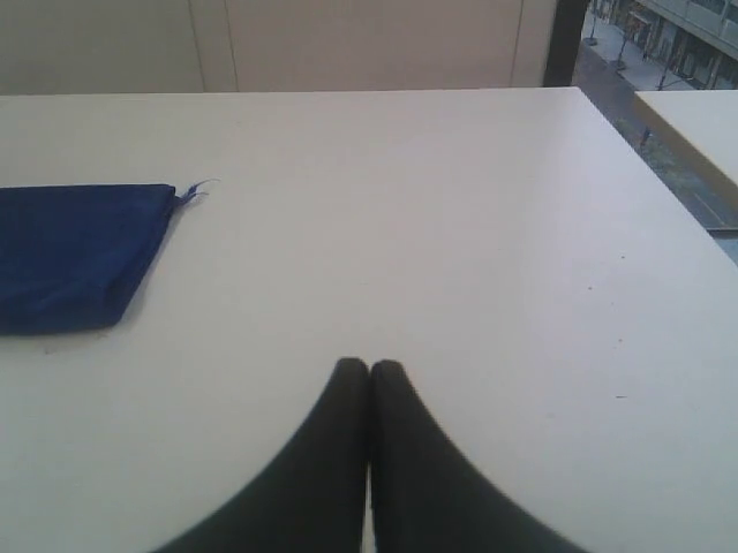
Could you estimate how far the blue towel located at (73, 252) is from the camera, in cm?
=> Approx. 41.2 centimetres.
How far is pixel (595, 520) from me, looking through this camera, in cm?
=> Approx. 25.9 centimetres.
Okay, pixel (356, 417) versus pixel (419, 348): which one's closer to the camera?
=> Pixel (356, 417).
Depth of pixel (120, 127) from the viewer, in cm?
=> Approx. 63.4 centimetres.
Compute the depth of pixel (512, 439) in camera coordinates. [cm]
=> Approx. 29.5 centimetres.
